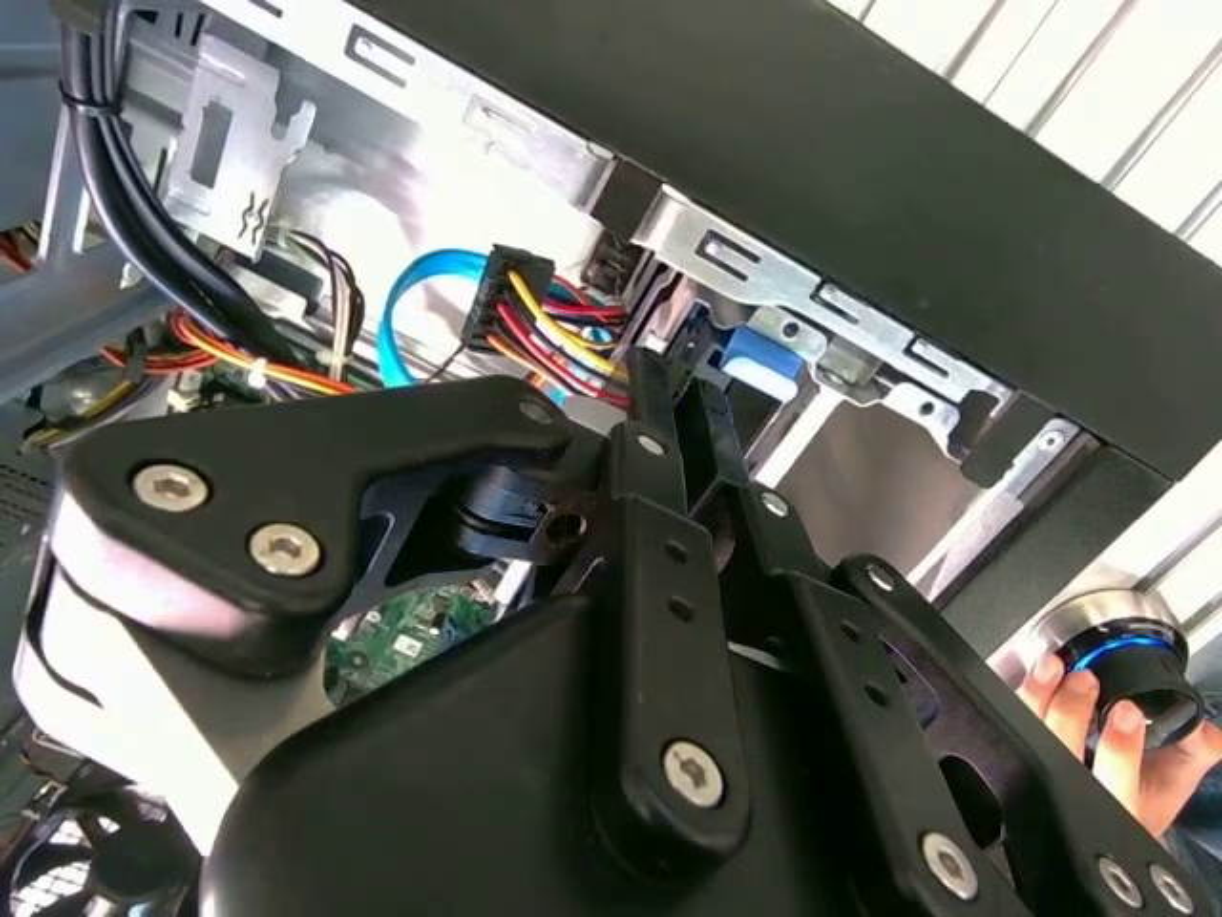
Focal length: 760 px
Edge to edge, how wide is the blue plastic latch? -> A gripper closing on the blue plastic latch needs an opening of about 10 mm.
